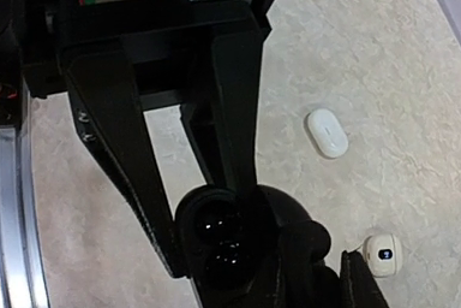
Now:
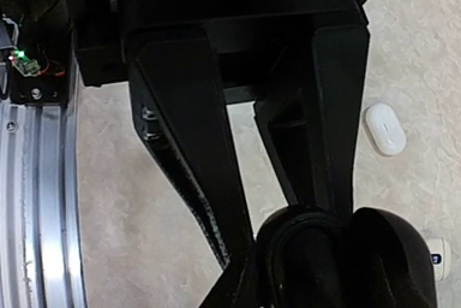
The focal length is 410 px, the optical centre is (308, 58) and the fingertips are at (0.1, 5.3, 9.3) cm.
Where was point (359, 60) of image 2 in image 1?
[254, 61]
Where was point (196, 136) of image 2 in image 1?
[118, 130]
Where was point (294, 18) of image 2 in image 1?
[197, 29]
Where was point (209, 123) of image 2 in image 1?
[129, 119]
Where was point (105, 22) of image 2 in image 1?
[44, 41]
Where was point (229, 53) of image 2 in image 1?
[147, 62]
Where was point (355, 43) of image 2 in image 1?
[249, 47]
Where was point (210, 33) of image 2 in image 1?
[126, 45]
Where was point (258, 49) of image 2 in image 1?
[173, 57]
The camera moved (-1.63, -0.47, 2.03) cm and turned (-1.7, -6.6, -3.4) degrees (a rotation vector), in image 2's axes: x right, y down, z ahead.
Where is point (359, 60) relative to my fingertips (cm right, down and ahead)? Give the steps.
Same point in image 1: (254, 61)
Lens distortion: small
Corrected for the turn = (254, 61) rotated by (1.7, 6.6, 3.4) degrees = (302, 47)
Disparity in x = 302 - 359 = -57 px
Pixels from centre = 302 - 308 = -6 px
Depth = (focal length * move right - pixels from centre * move ahead) / disparity = (410 * (-1.63) - (-6) * 2.03) / (-57) = (-668.3 - (-12.18)) / (-57) = -656.12 / (-57) = 11.5 cm
Right of the camera = (x - centre x) * depth / focal length = (359 - 308) * 11.5 / 410 = 1.4 cm
Down from the camera = (y - centre y) * depth / focal length = (60 - 58) * 11.5 / 410 = 0.1 cm
From the fingertips = (right, down, depth) - fingertips = (1.4, 0.1, 11.5) - (0.1, 5.3, 9.3) = (1.3, -5.2, 2.2) cm
Between the fingers? no
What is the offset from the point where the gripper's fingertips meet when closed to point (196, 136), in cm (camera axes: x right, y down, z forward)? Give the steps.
Same point in image 1: (118, 130)
Lens distortion: large, but it has little effect on this depth
Corrected for the turn = (118, 130) rotated by (1.7, 6.6, 3.4) degrees = (170, 105)
Disparity in y = 105 - 136 = -31 px
Pixels from centre = 105 - 58 = 47 px
Depth = (focal length * move down - pixels from centre * move ahead) / disparity = (410 * (-0.47) - 47 * 2.03) / (-31) = (-192.7 - 95.41) / (-31) = -288.11 / (-31) = 9.3 cm
Right of the camera = (x - centre x) * depth / focal length = (196 - 308) * 9.3 / 410 = -2.5 cm
Down from the camera = (y - centre y) * depth / focal length = (136 - 58) * 9.3 / 410 = 1.8 cm
From the fingertips = (right, down, depth) - fingertips = (-2.5, 1.8, 9.3) - (0.1, 5.3, 9.3) = (-2.6, -3.5, 0.0) cm
Between the fingers? no
